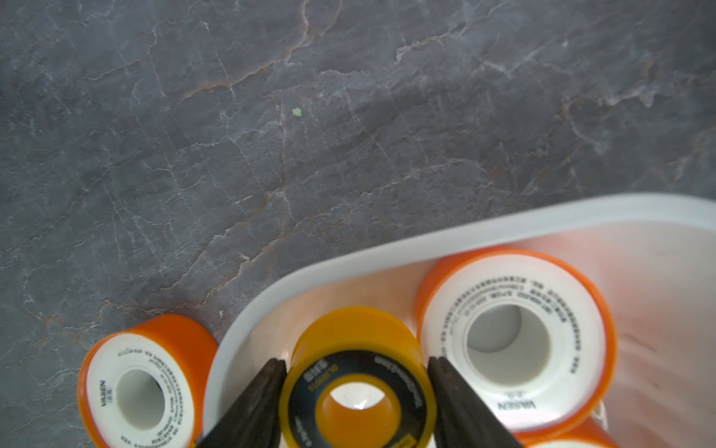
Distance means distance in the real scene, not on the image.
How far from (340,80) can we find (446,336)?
0.123 metres

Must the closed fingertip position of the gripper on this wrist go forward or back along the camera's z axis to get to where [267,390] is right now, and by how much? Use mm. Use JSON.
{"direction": "back", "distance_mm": 19}

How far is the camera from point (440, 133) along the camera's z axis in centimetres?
12.3

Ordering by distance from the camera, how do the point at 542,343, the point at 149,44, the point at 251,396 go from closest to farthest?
1. the point at 251,396
2. the point at 542,343
3. the point at 149,44

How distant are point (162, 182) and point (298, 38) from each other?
4.31 inches

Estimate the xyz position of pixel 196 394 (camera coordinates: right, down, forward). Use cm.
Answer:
(-8.4, 8.3, 13.2)

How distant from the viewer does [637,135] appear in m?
0.110

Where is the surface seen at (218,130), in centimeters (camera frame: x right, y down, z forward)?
(-7.7, -5.1, 14.1)

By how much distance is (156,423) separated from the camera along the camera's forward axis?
0.461 ft

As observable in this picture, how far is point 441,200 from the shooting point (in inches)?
4.90

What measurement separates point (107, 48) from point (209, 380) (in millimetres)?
190

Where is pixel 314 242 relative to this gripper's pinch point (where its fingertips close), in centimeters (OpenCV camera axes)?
(-2.2, -4.2, 4.0)

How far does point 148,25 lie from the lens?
14.4 cm

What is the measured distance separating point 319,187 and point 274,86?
57 mm

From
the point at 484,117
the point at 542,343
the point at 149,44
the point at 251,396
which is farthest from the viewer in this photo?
the point at 149,44

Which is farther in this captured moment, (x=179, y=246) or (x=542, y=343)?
(x=179, y=246)

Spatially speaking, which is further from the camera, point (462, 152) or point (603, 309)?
point (462, 152)

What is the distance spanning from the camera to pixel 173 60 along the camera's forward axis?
142mm

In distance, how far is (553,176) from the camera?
0.381ft

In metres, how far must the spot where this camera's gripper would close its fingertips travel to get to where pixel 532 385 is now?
0.069

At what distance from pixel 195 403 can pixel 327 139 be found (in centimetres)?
14.7

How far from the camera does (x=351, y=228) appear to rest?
13.2 centimetres

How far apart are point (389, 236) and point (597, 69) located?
4.56 inches

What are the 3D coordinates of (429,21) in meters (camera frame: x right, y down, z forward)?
(0.035, -0.093, 0.121)

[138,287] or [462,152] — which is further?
[138,287]

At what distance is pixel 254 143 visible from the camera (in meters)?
0.138

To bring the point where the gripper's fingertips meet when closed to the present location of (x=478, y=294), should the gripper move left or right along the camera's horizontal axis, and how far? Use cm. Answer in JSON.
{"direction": "right", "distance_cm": 4.7}
